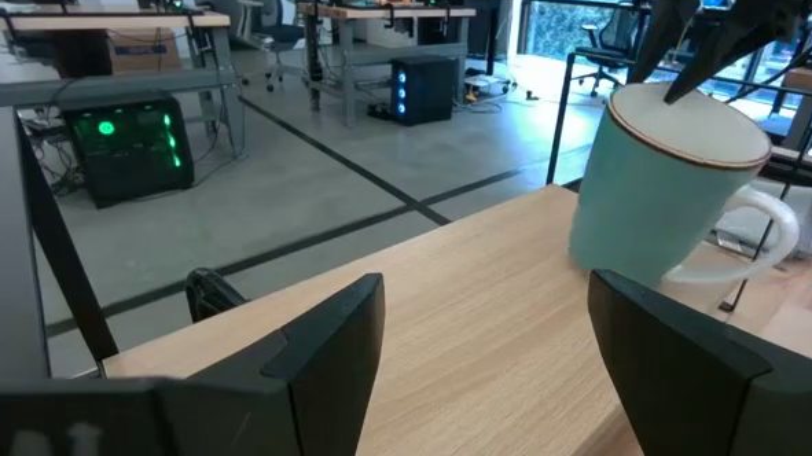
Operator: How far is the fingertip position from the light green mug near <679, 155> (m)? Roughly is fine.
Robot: Something like 0.19 m.
